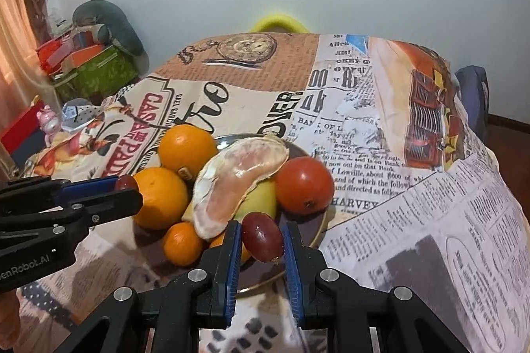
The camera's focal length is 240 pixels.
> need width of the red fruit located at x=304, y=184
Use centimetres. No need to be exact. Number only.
5
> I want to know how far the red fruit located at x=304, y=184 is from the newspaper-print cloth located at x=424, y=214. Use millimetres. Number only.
132
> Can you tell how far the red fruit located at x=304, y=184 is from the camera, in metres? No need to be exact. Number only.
0.19
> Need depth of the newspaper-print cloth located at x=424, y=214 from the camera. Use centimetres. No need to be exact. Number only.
20
